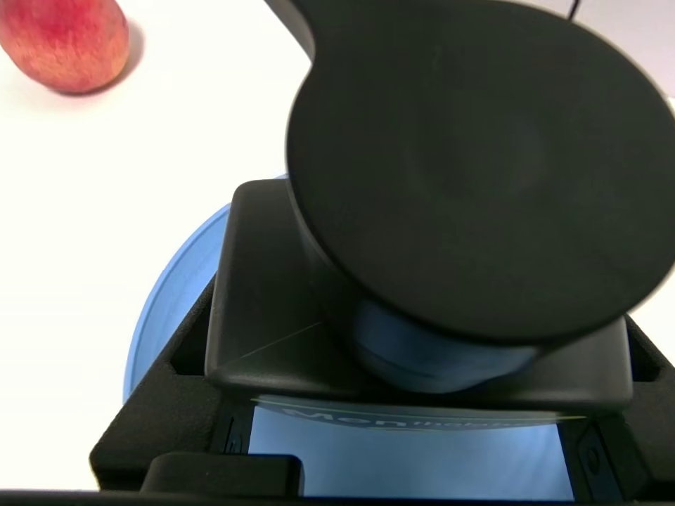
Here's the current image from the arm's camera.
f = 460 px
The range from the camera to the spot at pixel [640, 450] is 0.07 meters.
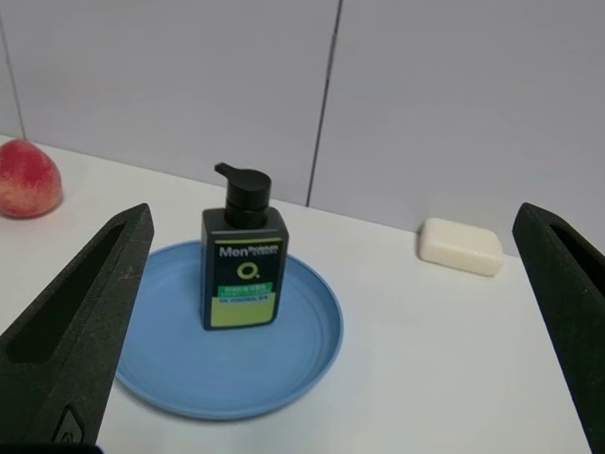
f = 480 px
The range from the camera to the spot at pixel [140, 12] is 0.53 meters.
